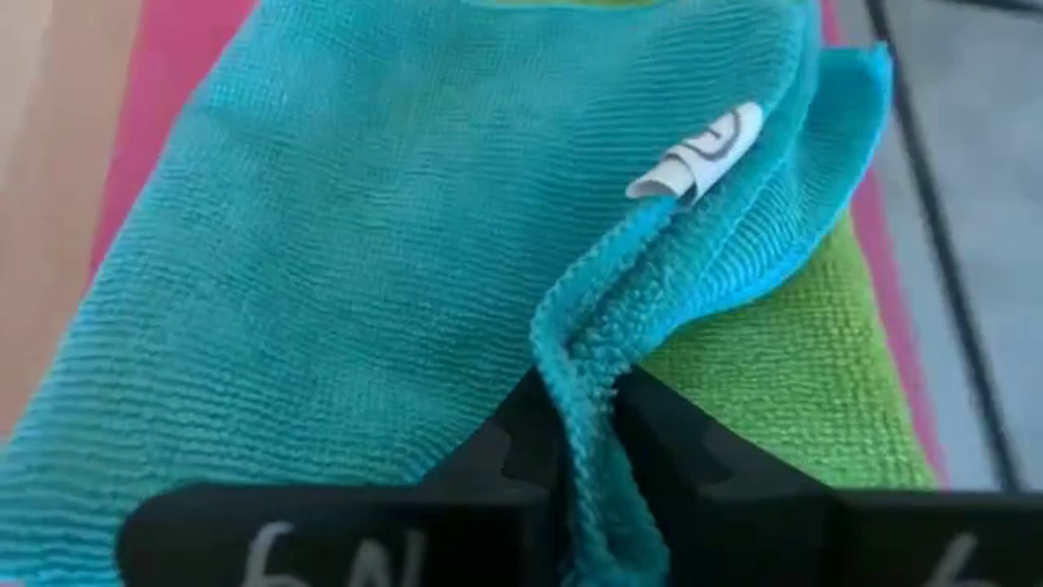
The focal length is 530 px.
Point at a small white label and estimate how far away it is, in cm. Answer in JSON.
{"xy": [703, 150], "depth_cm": 10.5}
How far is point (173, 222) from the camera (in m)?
0.117
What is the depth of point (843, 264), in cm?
11.8
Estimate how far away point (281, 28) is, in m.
0.144
